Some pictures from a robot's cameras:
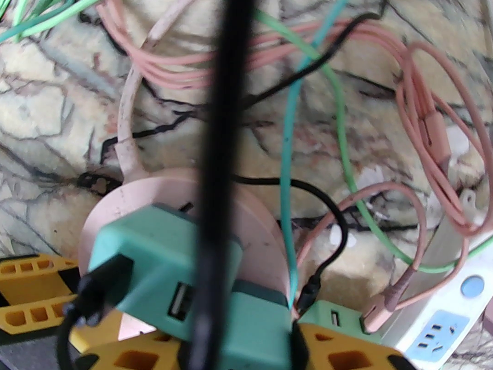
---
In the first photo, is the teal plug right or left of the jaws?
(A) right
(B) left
(B) left
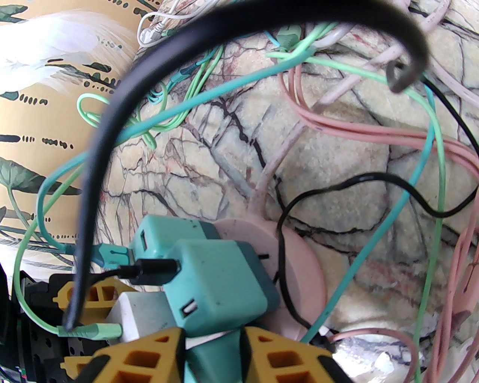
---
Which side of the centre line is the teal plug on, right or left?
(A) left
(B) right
(A) left
